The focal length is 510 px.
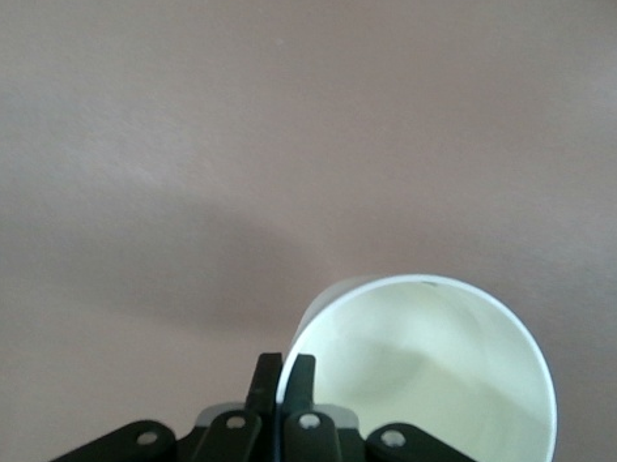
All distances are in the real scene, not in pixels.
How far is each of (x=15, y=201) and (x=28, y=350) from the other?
8.9 cm

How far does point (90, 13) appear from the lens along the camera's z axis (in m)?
0.295

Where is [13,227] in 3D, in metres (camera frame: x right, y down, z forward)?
(-0.175, -0.002, 0.303)

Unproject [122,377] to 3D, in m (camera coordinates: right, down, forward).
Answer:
(-0.111, 0.088, 0.307)

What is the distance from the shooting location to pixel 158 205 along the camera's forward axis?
301mm

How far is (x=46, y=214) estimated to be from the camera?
30.2cm

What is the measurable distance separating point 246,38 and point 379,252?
0.489 feet

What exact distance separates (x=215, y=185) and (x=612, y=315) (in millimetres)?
250

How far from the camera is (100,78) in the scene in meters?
0.297

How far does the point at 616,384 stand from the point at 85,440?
0.321 metres

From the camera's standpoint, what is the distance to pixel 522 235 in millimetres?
299

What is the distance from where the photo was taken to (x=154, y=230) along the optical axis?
0.302m

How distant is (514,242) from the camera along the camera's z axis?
11.79 inches

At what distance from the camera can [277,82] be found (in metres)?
0.296

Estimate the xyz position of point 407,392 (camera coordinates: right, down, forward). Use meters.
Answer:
(0.040, 0.066, 0.209)

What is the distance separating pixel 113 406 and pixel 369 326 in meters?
0.182

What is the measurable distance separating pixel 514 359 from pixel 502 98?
0.187 metres

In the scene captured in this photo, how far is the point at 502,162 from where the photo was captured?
11.68 inches
